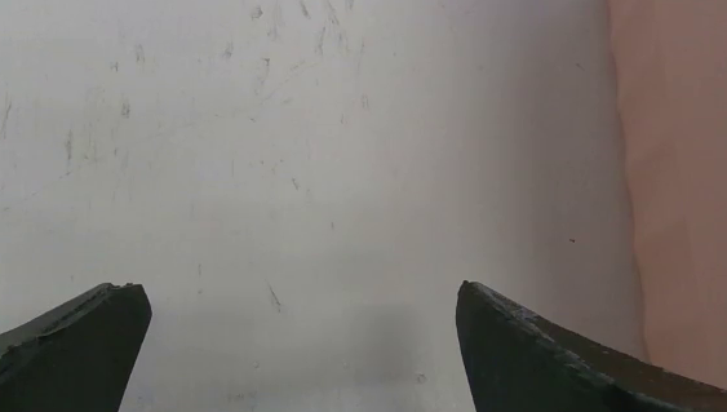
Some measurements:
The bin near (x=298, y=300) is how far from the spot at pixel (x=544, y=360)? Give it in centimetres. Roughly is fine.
11 cm

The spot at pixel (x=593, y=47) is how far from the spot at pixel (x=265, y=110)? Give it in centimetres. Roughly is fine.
14 cm

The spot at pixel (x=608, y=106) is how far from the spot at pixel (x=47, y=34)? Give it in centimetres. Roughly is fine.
23 cm

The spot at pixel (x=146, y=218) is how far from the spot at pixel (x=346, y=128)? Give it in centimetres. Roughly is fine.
8 cm

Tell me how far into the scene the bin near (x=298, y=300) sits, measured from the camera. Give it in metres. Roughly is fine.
0.20 m

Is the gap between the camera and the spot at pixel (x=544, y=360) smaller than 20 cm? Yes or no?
yes

